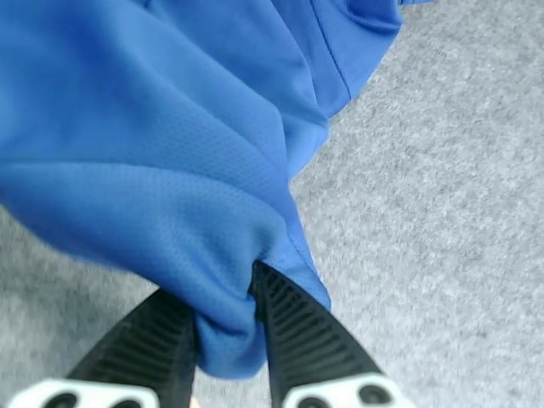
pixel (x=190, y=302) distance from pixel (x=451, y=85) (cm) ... 23.0
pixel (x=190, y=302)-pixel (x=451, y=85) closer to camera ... pixel (x=190, y=302)
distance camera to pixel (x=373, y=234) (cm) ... 26.9
